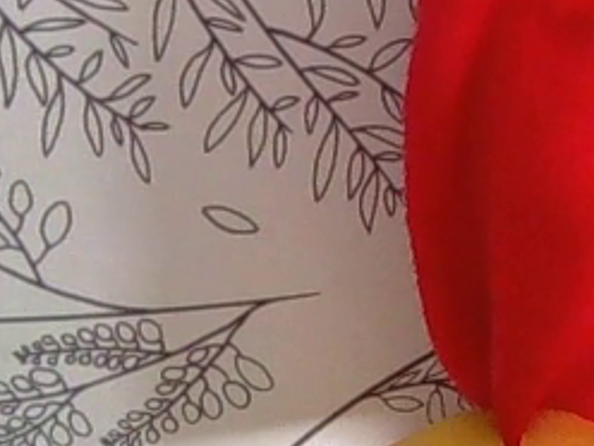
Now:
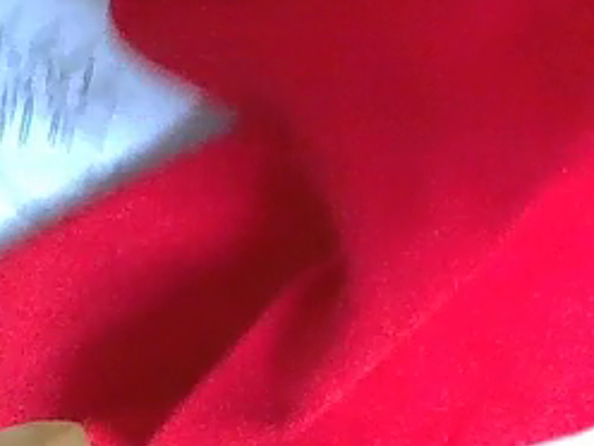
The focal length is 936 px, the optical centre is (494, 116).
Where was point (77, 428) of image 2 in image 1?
on the gripper
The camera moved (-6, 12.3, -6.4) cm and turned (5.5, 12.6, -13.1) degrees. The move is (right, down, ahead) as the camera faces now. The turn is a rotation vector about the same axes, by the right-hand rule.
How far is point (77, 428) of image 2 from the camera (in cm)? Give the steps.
In image 1: it moves with the camera, so can't triangulate
Estimated depth ≈ 9.1 cm
